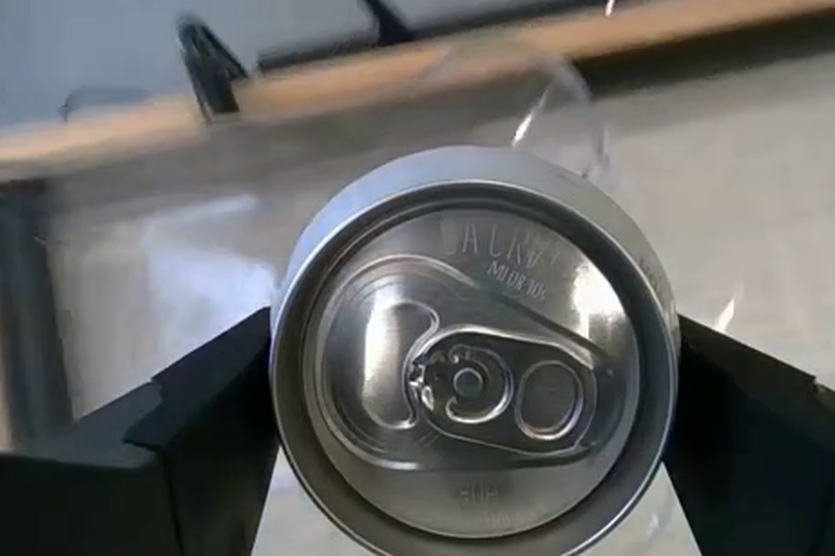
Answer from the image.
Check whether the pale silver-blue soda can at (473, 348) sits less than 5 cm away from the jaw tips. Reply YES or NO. YES
